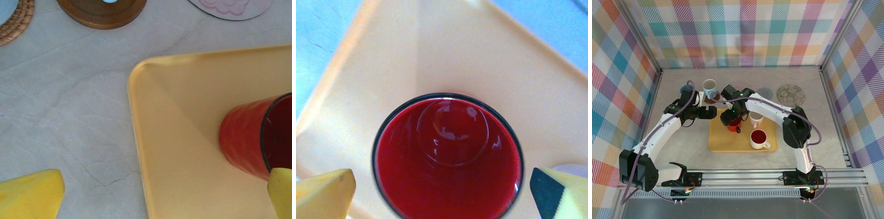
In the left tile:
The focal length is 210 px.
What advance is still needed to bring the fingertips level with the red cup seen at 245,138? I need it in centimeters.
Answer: The red cup seen at 245,138 is 9.0 centimeters ahead.
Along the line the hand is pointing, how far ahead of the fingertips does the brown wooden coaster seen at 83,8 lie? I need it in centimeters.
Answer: Close to 18.4 centimeters.
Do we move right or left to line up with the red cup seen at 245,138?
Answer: Right!
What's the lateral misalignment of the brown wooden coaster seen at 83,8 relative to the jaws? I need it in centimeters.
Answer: Maybe 9.0 centimeters left.
